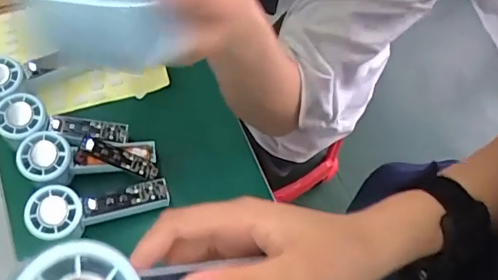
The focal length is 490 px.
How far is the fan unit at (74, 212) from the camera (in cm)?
53.4
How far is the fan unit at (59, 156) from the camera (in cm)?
55.7
